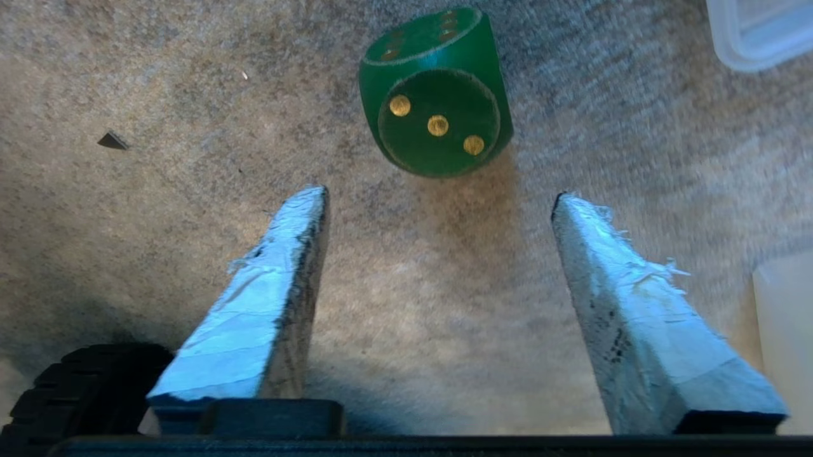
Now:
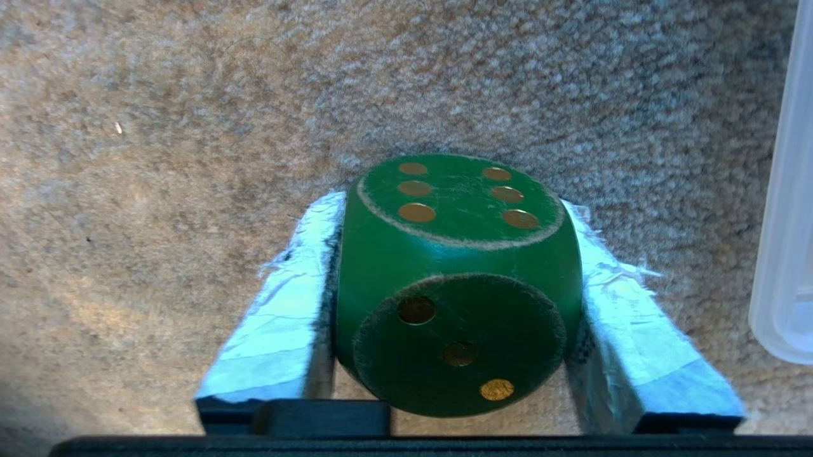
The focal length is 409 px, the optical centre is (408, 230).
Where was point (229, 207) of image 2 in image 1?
[331, 107]
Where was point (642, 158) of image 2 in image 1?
out of view
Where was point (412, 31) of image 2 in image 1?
out of view
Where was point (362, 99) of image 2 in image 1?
out of view
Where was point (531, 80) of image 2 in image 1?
out of view
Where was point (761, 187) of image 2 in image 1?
out of view
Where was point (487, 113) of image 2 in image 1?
out of view
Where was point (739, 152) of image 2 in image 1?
out of view
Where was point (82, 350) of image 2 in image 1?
hidden
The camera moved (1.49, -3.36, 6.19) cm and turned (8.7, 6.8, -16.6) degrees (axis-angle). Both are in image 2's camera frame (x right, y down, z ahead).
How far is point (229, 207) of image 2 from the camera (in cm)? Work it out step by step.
Match in image 1: (331, 107)
Lens distortion: small
Without the rotation = (331, 107) rotated by (-8.7, -6.8, 16.6) degrees = (313, 146)
Shift in x = 313 - 229 = 84 px
Pixels from centre = 313 - 408 = -95 px
Depth = (focal length * move right - pixels from centre * move ahead) / shift = (409 * 1.49 - (-95) * 6.19) / 84 = (609.41 - (-588.05)) / 84 = 1197.46 / 84 = 14.3 cm
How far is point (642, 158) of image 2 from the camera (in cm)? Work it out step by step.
Match in image 1: out of view, so can't triangulate
Estimated depth ~ 10.3 cm
